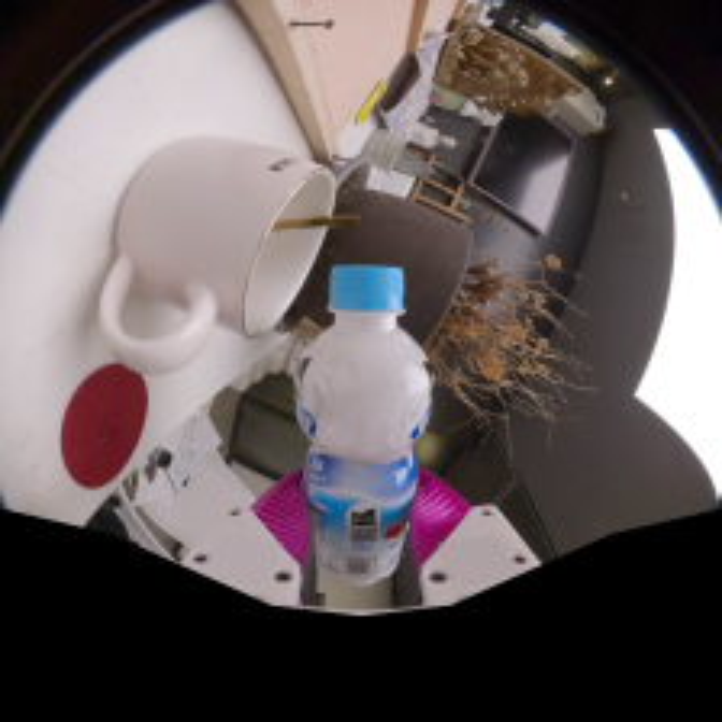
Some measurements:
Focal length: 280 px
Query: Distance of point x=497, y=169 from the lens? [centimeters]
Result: about 188.1 cm
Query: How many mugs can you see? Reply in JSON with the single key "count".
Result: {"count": 1}
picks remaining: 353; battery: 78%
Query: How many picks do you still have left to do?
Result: 353 picks
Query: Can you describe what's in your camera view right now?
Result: A gripper with magenta ribbed fingers holds a small plastic bottle with a blue cap, beside a pale mug and a dark red disc on a white surface, with dried branches and a dark screen in the background.
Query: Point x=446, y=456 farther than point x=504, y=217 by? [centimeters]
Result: about 104.0 cm
